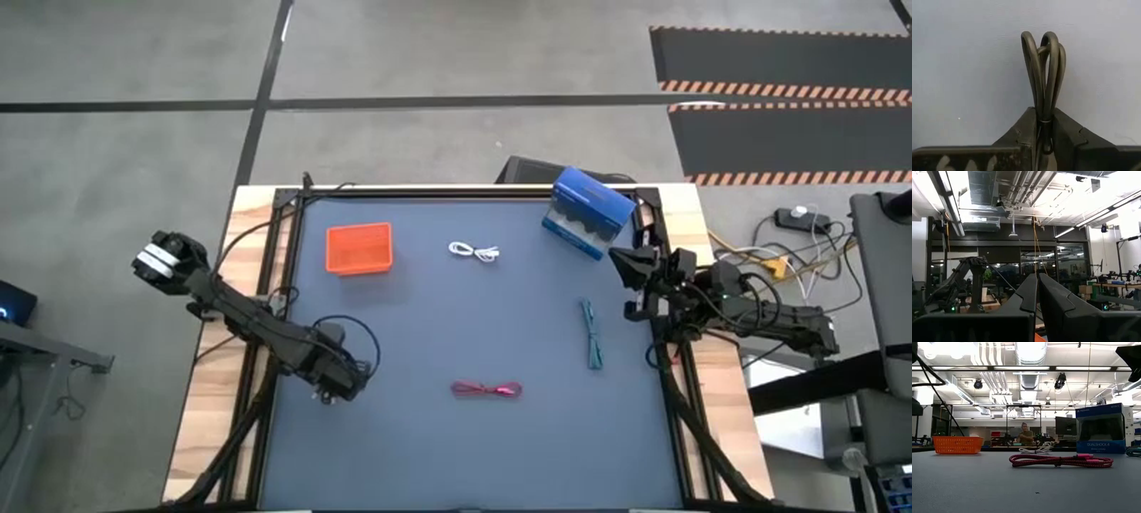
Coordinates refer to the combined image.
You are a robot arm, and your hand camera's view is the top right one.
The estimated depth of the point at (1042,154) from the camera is 3.8 in.
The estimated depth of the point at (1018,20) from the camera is 4.1 in.
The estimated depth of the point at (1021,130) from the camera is 2.8 in.
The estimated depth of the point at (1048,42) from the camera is 3.8 in.
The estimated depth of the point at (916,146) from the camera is 5.2 in.
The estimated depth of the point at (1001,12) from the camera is 4.0 in.
